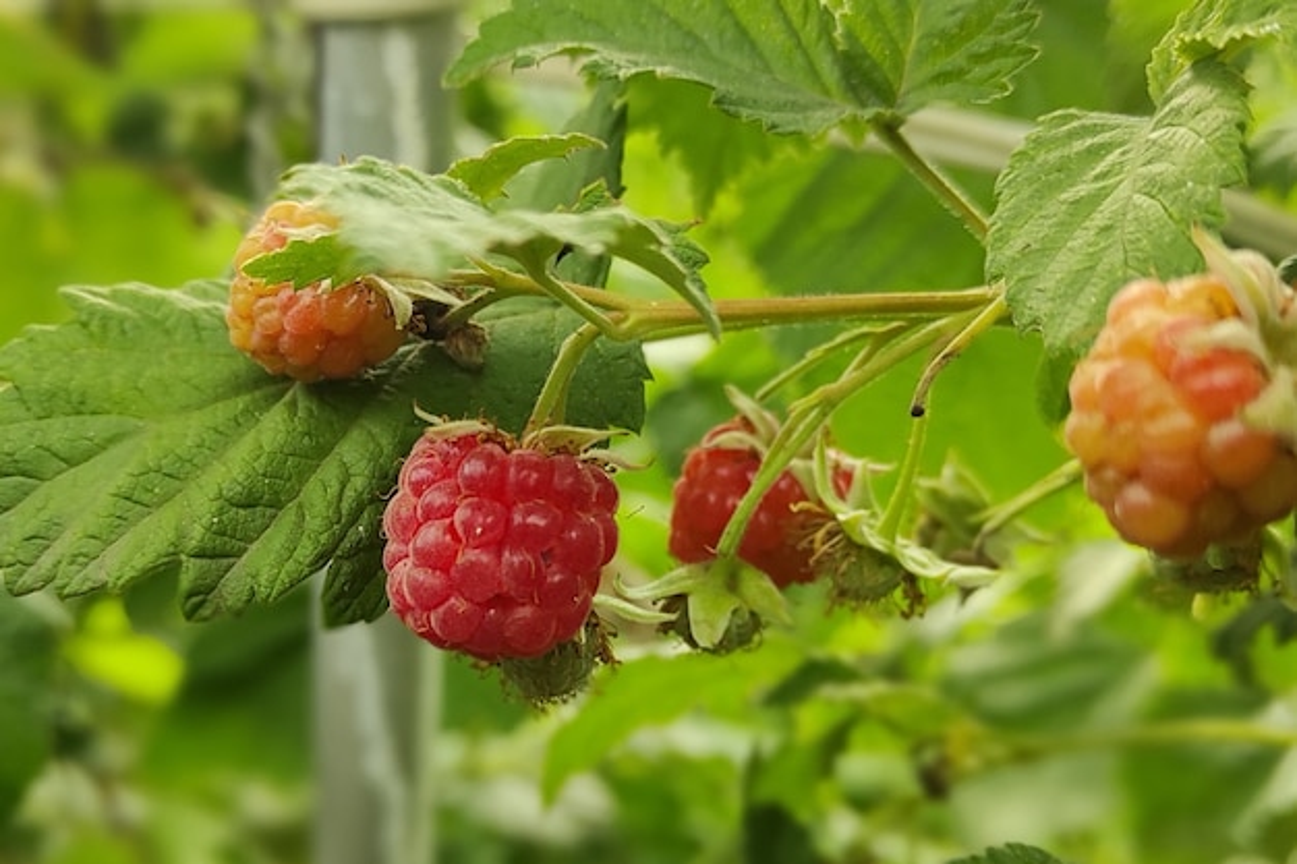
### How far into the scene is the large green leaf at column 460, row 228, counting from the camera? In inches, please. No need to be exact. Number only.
9

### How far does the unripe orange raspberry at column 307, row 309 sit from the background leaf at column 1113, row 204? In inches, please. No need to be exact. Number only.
3

